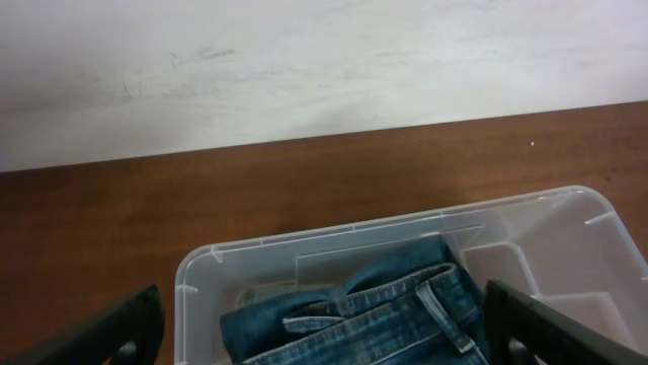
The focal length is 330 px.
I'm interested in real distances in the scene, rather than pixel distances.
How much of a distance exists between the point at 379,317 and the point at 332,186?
0.214 meters

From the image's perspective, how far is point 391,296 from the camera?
0.941ft

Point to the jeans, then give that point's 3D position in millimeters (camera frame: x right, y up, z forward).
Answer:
(406, 314), at (70, -112, 279)

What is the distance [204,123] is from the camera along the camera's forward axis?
436 mm

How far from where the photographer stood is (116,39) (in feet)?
1.010

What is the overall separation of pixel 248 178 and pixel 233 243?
19.5 centimetres

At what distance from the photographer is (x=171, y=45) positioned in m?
0.321

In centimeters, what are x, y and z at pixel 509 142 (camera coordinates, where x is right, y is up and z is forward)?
(27.5, 6.1, 48.4)

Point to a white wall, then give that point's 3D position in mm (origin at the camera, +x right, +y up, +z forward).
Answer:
(303, 70), at (-24, 128, 371)

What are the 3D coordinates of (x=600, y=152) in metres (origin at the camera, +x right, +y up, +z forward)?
(0.403, 0.045, 0.473)

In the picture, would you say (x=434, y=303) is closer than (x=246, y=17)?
Yes

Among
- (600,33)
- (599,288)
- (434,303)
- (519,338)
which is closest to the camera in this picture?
(519,338)

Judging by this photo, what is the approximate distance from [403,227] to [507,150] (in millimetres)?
286

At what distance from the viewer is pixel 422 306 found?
28.0 cm

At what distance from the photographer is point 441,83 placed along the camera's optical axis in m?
0.419

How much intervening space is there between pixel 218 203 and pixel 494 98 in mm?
414

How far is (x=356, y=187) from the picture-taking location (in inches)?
18.04

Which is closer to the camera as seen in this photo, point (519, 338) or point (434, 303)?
point (519, 338)

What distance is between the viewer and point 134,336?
0.266ft
